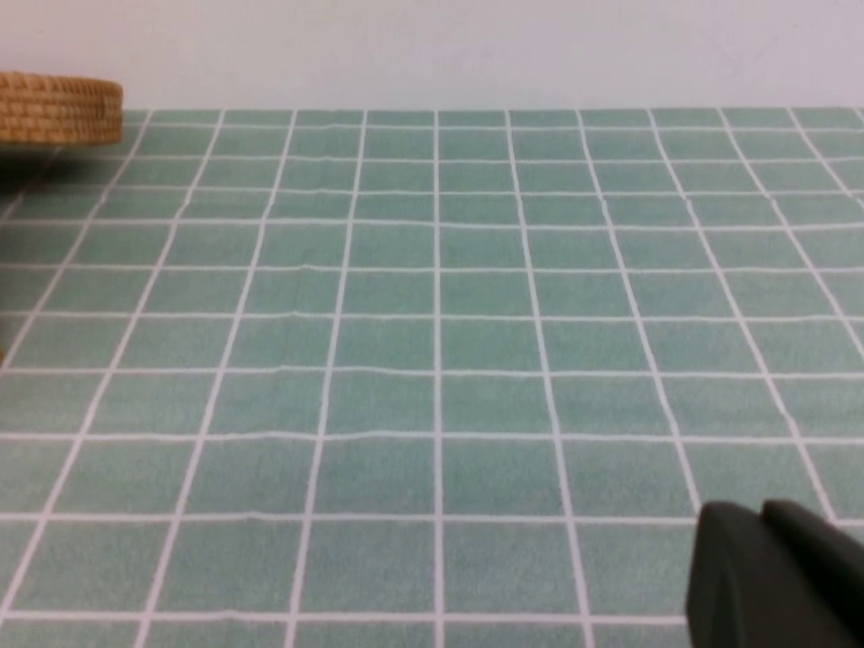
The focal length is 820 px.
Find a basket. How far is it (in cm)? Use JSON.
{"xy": [43, 108], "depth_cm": 38.8}
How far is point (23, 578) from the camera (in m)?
0.28
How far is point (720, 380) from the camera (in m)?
0.37
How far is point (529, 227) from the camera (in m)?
0.47
